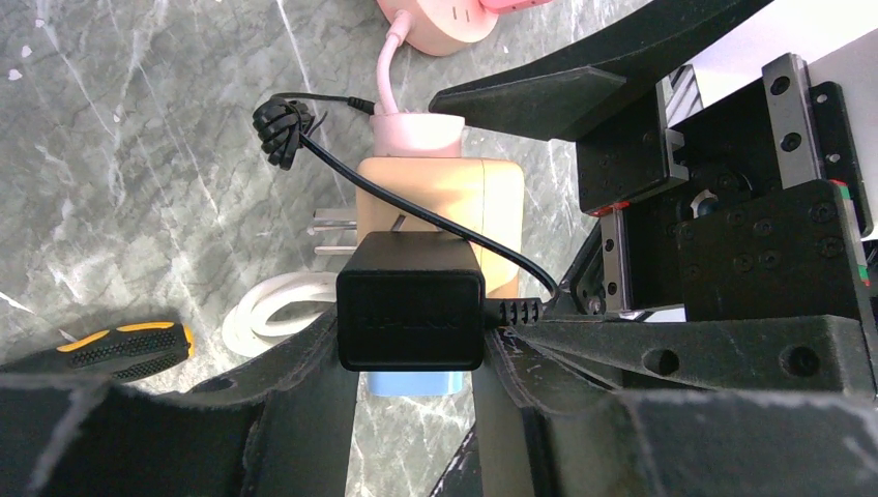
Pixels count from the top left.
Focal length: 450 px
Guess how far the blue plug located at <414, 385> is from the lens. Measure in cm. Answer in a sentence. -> The camera sees the blue plug located at <414, 385> at a depth of 16.6 cm.
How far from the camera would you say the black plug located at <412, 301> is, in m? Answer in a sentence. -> The black plug located at <412, 301> has a depth from the camera of 0.107 m.
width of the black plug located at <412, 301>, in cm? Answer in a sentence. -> The width across the black plug located at <412, 301> works out to 3.5 cm.
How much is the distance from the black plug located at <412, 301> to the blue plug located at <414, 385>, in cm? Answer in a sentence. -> The distance of the black plug located at <412, 301> from the blue plug located at <414, 385> is about 7.0 cm.
